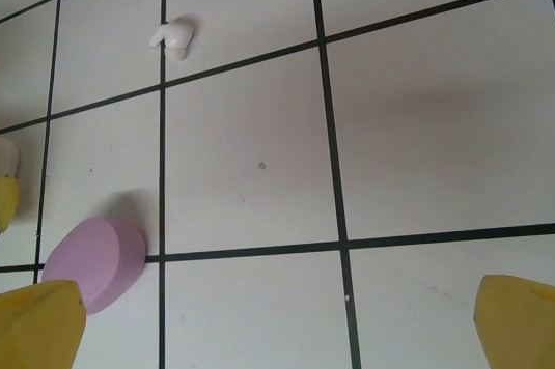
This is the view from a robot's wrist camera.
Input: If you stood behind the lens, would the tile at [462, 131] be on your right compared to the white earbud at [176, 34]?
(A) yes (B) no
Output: (A)
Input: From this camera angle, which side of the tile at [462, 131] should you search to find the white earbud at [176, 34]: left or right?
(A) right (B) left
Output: (B)
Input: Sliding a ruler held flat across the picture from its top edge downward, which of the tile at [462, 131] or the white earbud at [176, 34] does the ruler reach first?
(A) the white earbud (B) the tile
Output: (A)
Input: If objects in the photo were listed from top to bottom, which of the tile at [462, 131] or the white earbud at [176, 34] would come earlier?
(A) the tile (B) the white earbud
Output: (B)
